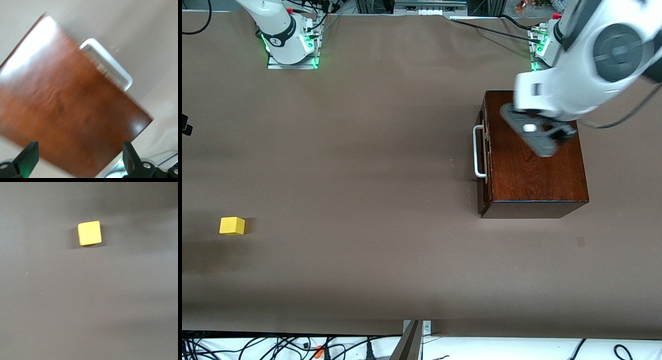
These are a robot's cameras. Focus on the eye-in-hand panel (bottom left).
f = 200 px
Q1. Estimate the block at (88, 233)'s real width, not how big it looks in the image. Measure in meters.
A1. Close to 0.054 metres.

